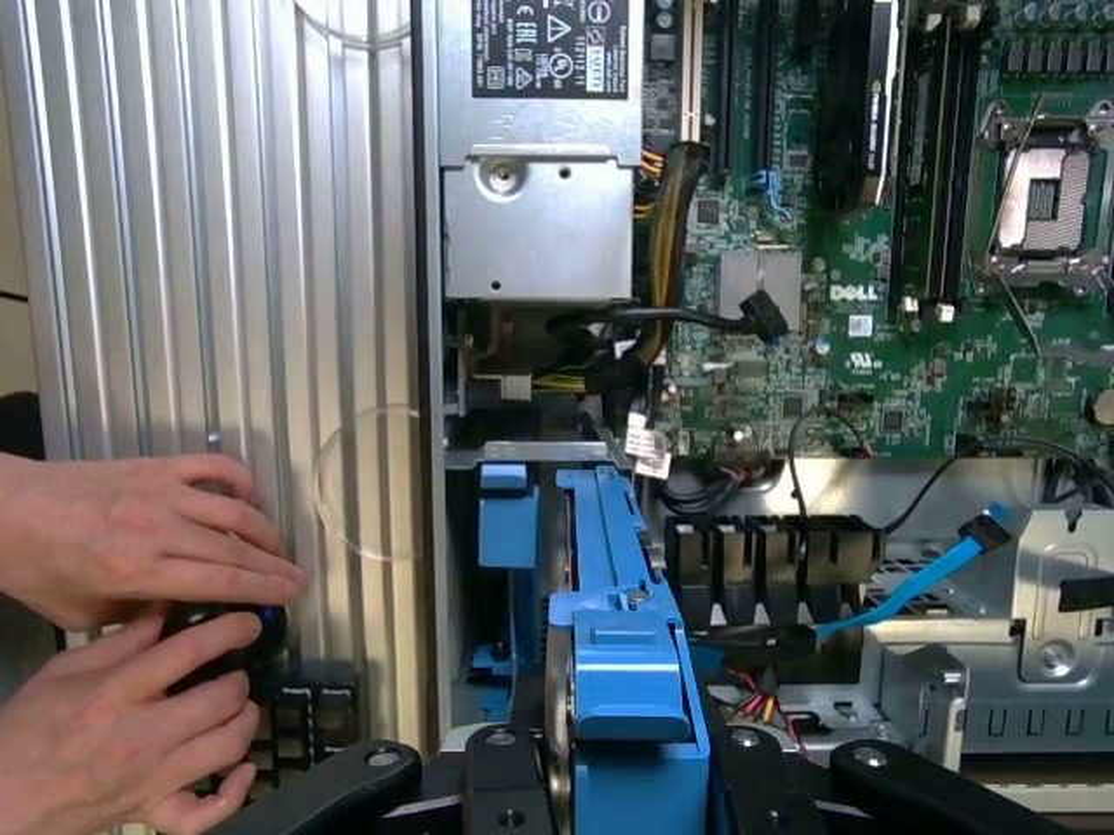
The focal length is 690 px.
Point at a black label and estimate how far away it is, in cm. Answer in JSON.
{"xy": [535, 47], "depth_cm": 21.8}
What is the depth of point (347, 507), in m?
0.414
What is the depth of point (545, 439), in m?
0.266
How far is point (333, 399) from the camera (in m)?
0.406
